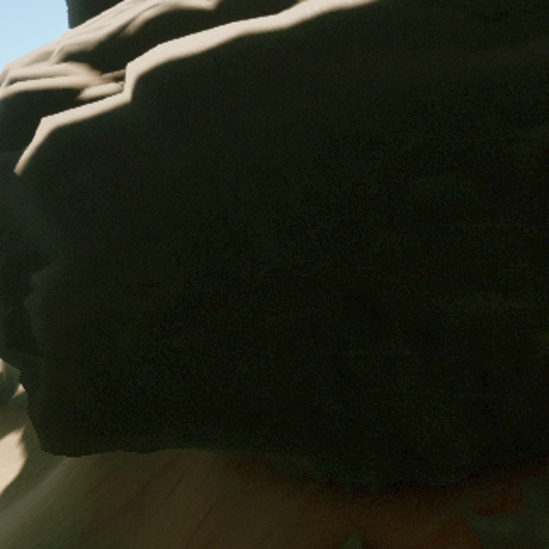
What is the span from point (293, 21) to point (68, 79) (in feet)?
14.4

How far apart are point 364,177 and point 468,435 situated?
388 cm

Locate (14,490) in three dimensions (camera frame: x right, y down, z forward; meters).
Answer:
(-11.76, 9.50, 25.00)

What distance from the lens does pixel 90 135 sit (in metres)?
7.02

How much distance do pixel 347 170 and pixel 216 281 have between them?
2.20 meters

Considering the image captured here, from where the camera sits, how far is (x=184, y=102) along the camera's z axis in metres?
6.38

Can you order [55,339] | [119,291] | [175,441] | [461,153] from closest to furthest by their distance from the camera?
[461,153]
[119,291]
[55,339]
[175,441]

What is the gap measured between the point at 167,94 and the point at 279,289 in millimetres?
2882

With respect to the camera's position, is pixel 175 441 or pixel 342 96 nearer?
pixel 342 96

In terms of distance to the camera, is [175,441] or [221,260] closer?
[221,260]

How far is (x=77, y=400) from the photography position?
844 cm

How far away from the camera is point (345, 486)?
9.94 meters

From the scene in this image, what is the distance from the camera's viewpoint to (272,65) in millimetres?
5802

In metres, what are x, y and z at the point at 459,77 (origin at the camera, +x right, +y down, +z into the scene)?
(2.04, -2.22, 6.06)

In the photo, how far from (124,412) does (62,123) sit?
14.7 ft

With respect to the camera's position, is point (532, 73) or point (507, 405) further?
point (507, 405)

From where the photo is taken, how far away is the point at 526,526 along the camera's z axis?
858 cm

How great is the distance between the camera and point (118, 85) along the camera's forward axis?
26.1 feet

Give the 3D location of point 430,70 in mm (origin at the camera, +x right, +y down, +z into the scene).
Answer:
(1698, -2261, 5931)

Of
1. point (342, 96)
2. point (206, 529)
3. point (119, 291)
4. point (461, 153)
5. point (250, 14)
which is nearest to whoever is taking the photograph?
point (342, 96)

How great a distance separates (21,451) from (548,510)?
88.4 ft

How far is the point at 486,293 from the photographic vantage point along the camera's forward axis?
7.55 metres

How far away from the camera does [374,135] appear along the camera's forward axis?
6.38 meters
